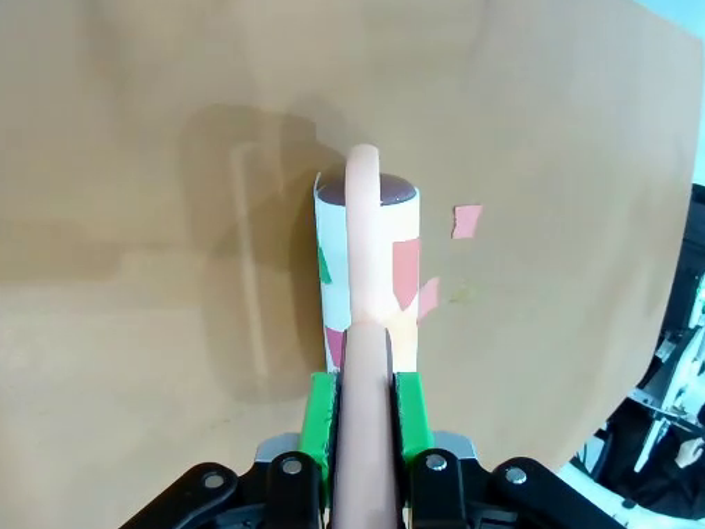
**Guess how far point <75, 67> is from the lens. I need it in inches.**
~5.4 inches

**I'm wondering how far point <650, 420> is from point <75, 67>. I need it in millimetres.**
~2140 millimetres

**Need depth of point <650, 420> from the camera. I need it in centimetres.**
~170.7 centimetres

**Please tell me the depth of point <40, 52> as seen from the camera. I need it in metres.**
~0.127 metres

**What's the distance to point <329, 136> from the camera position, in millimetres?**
~209 millimetres

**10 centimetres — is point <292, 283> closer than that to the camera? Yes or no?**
No

